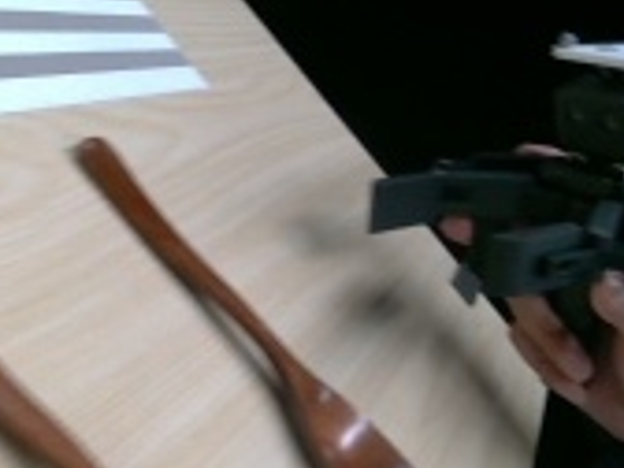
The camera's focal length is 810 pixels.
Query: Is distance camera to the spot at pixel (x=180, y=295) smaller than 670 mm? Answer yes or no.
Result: Yes
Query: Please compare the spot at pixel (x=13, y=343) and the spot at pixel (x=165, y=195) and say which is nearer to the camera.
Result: The spot at pixel (x=13, y=343)
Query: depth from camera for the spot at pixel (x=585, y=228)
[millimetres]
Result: 321 mm
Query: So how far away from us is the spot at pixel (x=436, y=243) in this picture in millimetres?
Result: 533 mm
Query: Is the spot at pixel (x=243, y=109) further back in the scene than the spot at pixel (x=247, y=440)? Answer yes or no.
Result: Yes
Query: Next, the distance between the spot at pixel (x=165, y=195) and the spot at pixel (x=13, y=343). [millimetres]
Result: 118 mm
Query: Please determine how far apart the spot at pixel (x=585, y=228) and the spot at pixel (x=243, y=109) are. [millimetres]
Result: 192 mm
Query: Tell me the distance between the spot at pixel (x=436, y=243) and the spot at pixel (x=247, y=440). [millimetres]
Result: 300 mm
